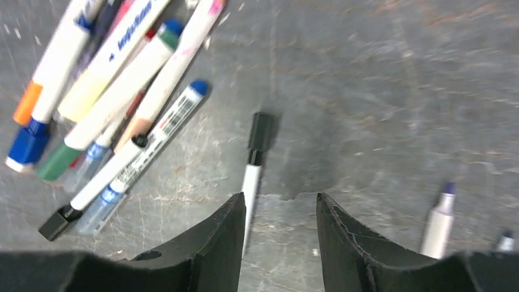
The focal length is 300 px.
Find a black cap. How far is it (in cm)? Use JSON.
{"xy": [65, 215], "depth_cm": 19.9}
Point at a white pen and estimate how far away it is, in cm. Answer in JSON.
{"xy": [138, 20], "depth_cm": 17.2}
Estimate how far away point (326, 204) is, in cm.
12.2
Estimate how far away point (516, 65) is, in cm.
18.4
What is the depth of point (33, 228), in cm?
21.5
